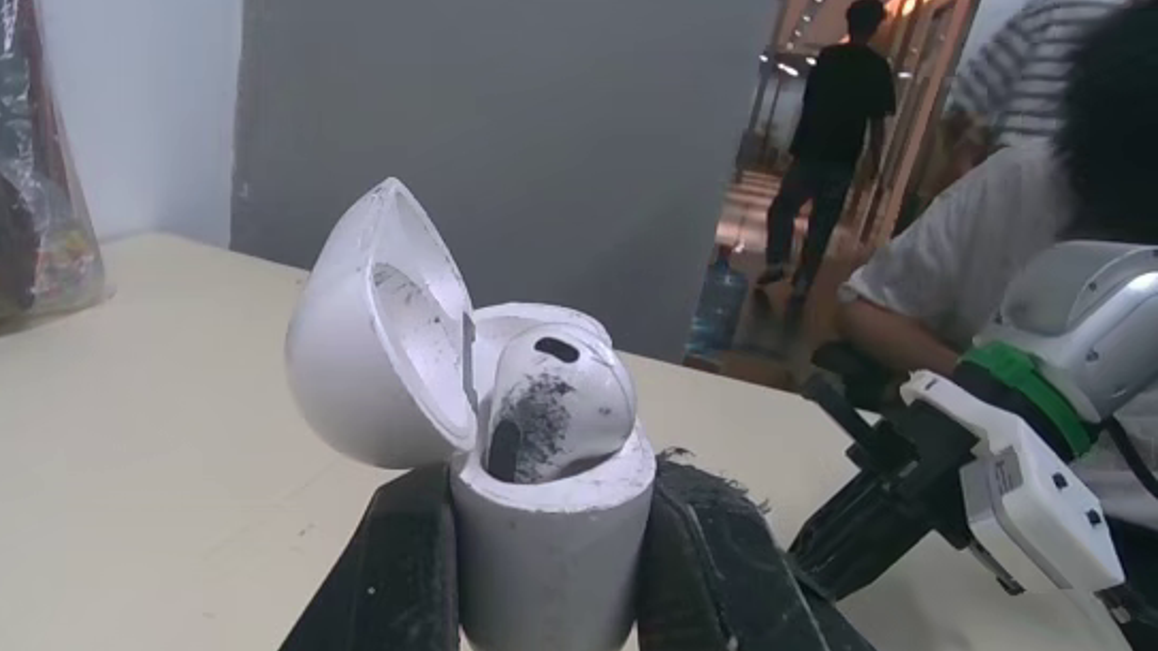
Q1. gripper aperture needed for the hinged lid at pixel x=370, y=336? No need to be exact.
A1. 2 cm

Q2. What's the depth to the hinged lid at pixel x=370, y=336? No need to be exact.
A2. 8 cm

